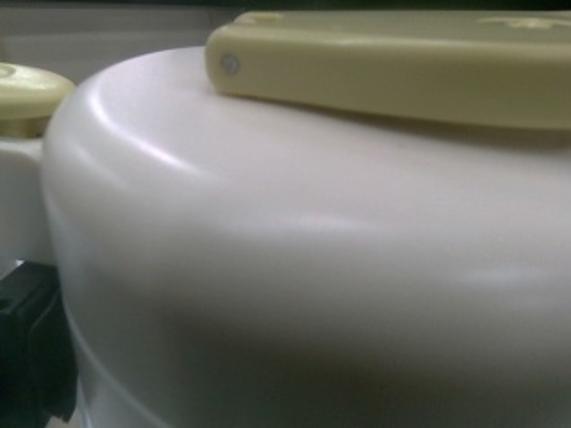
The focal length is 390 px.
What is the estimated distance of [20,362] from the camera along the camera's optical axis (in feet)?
0.198

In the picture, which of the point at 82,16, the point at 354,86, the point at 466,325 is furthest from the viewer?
the point at 82,16

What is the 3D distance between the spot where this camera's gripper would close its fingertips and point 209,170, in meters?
0.063

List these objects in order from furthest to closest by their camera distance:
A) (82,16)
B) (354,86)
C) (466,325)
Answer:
(82,16) → (354,86) → (466,325)

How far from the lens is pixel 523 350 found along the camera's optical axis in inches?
1.76

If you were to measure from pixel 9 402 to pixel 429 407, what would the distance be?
66 mm

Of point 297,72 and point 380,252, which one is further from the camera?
point 297,72

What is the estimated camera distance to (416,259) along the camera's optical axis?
0.046 m

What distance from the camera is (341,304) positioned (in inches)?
1.77

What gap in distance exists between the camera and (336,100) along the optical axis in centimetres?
6.7

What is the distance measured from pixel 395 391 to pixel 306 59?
0.051 meters

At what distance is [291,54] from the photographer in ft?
0.216

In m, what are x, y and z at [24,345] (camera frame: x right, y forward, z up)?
(-0.043, 0.060, -0.022)

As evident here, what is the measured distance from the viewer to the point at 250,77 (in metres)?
0.069

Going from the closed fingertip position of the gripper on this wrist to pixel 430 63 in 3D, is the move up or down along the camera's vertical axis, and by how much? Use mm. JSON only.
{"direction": "up", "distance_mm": 30}

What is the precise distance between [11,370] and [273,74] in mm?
67

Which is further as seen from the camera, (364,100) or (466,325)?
(364,100)

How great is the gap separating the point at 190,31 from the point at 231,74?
149.8 cm

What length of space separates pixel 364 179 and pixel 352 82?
0.020m

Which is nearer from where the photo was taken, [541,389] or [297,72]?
[541,389]

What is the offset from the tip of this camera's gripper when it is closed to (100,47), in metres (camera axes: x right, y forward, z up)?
(-0.608, 1.106, 0.557)

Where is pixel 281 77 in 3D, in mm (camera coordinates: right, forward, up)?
(-1, 68, 24)

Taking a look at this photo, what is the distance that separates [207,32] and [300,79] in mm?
1534

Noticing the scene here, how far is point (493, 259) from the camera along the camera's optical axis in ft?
0.152

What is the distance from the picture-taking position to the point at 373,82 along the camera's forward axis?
6.4 centimetres

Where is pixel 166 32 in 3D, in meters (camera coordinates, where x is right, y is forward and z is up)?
(-0.420, 1.332, 0.640)

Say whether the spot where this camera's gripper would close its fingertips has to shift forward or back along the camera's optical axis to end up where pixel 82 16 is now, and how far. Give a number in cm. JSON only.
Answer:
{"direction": "forward", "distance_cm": 103.8}
